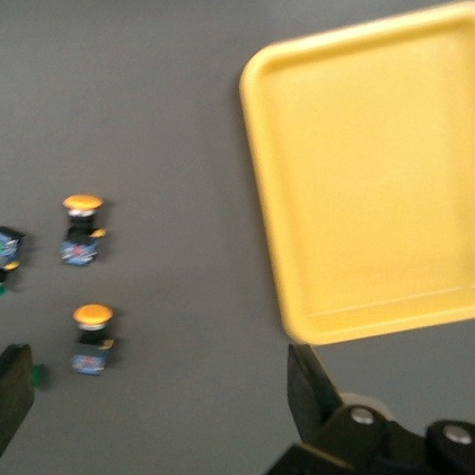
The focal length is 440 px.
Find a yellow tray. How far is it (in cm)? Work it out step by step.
Pixel: (392, 170)
Opposite edges: (368, 22), (422, 328)
Size in the image = √((422 - 368)² + (328 - 22)²) = 311 px
Real size ≈ 34.1 cm
Depth = focal length × real size / size in the image = 440 × 34.1 / 311 = 48.2 cm
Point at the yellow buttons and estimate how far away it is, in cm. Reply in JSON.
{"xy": [84, 230], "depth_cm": 49.6}
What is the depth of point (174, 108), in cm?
49.2
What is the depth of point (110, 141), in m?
0.503
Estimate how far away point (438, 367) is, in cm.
52.6
